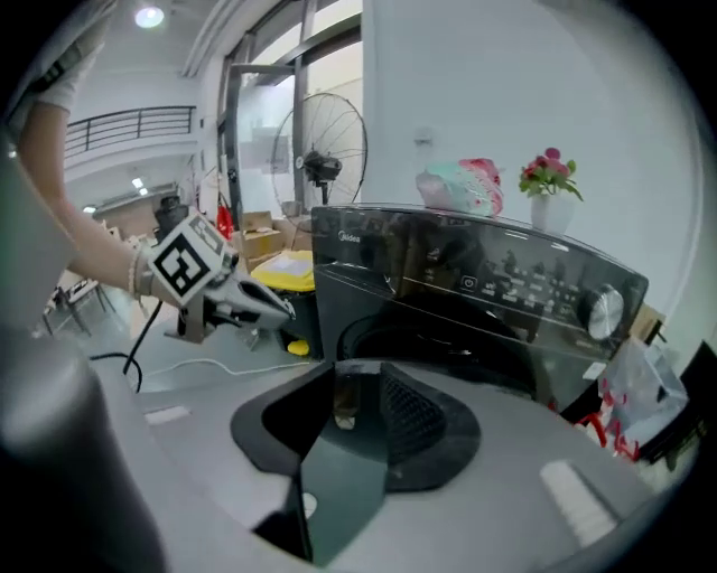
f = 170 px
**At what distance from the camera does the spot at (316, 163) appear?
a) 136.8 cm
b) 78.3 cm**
b)

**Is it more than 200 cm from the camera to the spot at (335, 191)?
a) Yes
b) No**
b)

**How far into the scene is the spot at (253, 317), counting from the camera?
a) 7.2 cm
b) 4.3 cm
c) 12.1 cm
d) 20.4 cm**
d)

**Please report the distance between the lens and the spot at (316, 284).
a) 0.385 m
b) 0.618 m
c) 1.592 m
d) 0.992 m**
a)

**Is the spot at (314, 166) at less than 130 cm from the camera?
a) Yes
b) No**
a)

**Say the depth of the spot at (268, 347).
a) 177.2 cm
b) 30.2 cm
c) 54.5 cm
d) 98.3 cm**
d)

